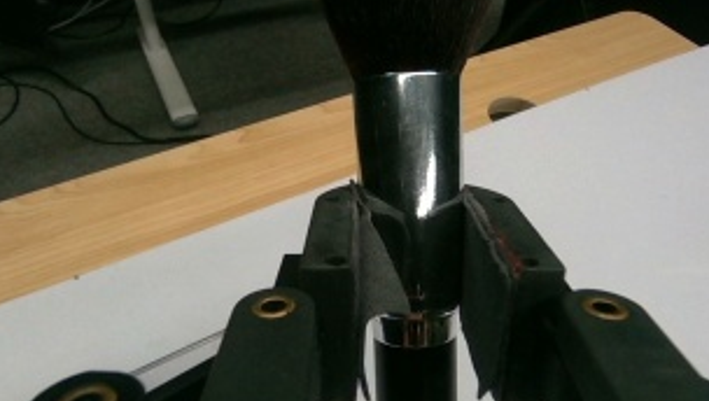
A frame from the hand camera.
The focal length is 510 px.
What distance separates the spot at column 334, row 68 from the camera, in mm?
1606mm
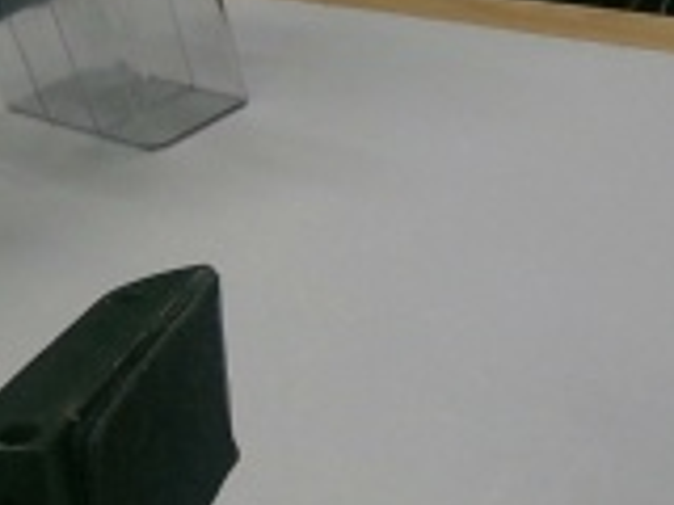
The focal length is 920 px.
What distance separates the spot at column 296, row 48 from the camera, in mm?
502mm
